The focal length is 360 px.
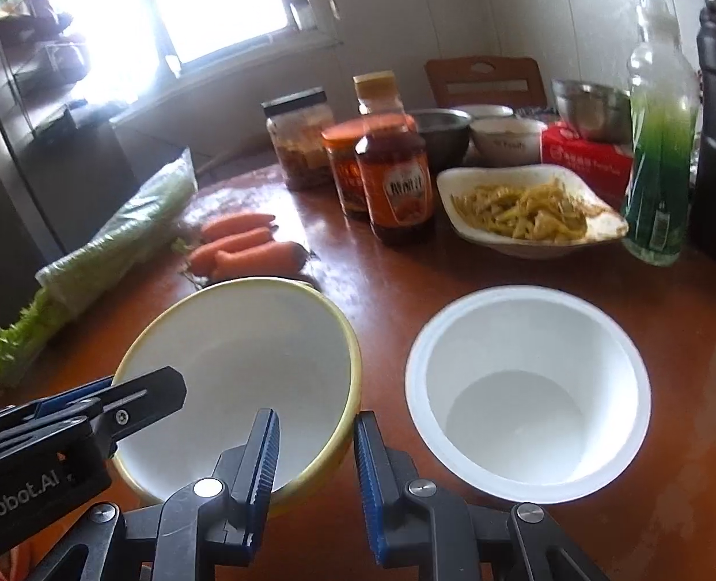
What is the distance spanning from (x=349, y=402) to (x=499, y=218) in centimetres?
24.6

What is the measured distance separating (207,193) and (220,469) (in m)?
0.645

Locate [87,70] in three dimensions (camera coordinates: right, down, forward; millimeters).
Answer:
(-898, -819, 789)

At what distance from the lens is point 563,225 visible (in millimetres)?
261

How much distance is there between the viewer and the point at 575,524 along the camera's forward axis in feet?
0.376

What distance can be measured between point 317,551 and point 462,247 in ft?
0.854

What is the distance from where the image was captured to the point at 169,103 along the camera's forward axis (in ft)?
3.512

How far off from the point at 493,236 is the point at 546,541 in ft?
0.744

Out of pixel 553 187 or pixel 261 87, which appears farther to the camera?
pixel 261 87

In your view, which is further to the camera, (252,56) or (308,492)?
(252,56)

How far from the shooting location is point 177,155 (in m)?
1.189

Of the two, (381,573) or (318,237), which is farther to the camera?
(318,237)

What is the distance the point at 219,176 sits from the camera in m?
1.177

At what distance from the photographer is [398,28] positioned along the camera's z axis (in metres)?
1.047

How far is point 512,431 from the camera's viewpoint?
15.8 cm

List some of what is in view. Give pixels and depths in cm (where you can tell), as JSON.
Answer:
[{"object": "green bottle", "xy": [660, 165]}, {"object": "sauce bottle", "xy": [398, 176], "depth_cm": 28.3}, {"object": "white bowl", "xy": [527, 389], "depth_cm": 16.9}]

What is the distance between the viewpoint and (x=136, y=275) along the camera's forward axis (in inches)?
16.08

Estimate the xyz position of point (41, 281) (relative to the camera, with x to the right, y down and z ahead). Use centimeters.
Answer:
(-36.4, -2.3, 29.2)
